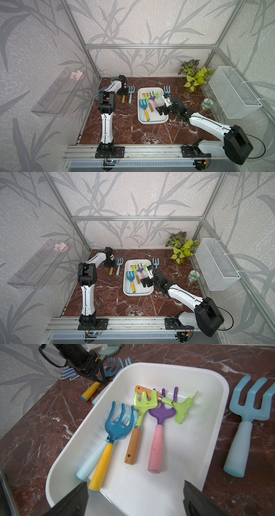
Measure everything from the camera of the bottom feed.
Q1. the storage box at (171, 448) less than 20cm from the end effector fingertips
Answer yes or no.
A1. yes

